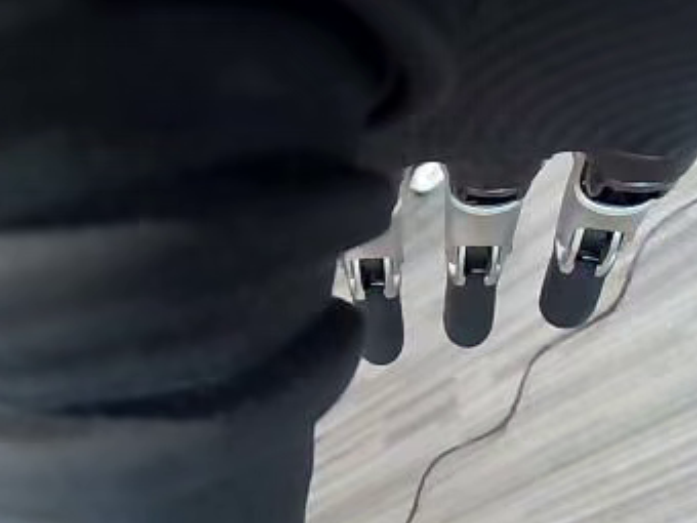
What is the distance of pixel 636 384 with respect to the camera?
83.0cm

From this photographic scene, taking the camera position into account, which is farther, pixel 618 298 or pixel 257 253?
pixel 618 298

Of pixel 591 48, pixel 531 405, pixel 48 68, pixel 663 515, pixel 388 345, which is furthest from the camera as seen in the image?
pixel 531 405

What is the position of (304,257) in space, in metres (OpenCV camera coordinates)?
(-0.004, 0.000, 0.063)

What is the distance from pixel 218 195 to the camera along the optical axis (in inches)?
2.16

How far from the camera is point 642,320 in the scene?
0.898 metres

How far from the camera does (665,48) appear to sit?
0.237 ft

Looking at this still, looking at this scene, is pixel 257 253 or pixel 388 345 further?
pixel 388 345

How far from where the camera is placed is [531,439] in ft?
2.934

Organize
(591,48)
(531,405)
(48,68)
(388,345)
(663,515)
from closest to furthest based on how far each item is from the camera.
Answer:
(48,68) → (591,48) → (388,345) → (663,515) → (531,405)

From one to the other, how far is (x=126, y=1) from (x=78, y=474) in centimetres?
4.1

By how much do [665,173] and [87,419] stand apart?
0.094m

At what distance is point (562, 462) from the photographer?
82.9 cm

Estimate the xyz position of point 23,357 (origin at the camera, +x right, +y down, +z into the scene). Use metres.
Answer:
(-0.030, 0.009, 0.058)

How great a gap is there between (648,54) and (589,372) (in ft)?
3.009

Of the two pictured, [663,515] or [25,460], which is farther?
[663,515]

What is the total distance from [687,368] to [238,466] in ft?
2.858

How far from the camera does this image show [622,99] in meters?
0.079

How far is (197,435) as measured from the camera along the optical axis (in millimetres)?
60

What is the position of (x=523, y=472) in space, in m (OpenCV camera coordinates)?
(0.261, 0.311, 0.866)

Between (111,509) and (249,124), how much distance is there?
39mm

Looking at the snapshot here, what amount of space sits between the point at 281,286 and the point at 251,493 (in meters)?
0.024

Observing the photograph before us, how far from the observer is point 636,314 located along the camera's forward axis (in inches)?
36.13
